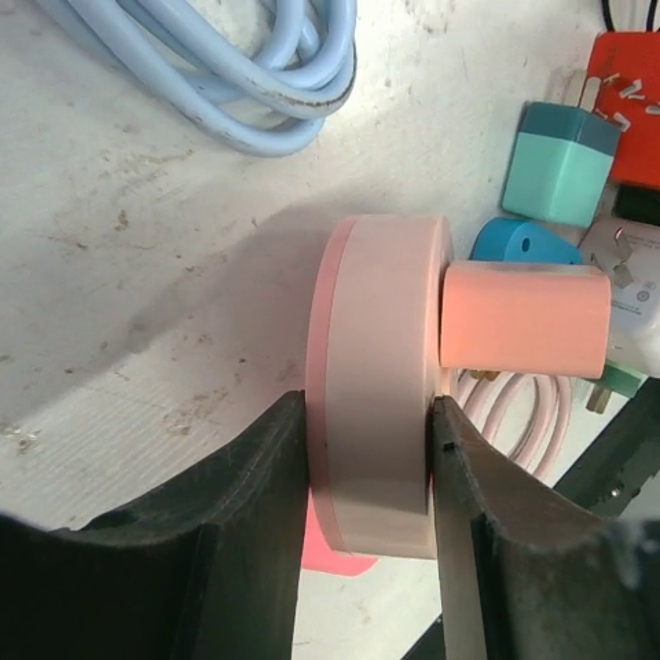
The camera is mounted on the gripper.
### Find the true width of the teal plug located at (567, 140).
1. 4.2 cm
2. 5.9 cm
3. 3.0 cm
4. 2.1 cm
1

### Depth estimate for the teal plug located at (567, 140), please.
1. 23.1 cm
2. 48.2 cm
1

